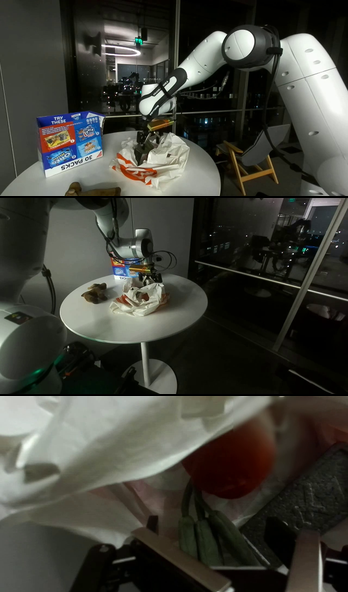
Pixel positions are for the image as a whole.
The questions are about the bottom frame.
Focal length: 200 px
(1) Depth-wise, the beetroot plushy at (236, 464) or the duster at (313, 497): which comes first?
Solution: That's the beetroot plushy.
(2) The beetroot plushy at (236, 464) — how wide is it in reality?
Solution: About 6.5 cm, judging by the image.
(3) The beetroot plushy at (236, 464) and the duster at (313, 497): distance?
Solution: Roughly 9.1 cm.
